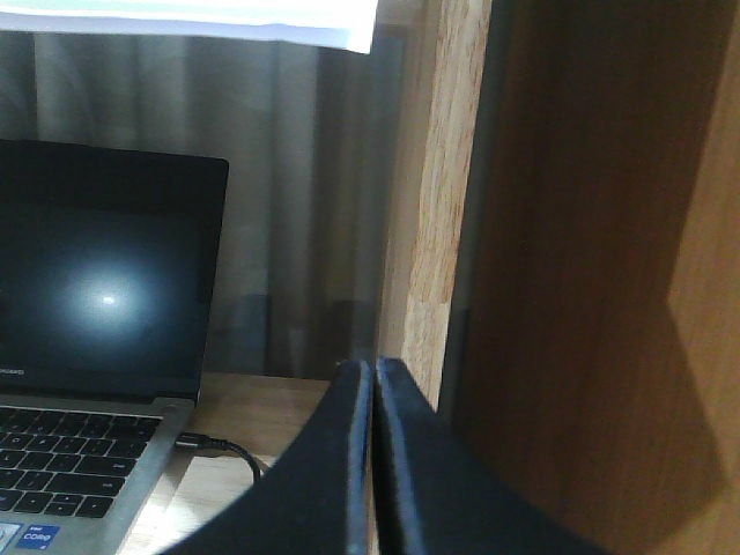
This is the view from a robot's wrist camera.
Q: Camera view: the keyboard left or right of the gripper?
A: left
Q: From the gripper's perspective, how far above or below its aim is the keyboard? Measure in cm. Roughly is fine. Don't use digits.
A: twenty centimetres down
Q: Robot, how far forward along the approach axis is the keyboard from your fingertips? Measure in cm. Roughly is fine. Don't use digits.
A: twenty-two centimetres
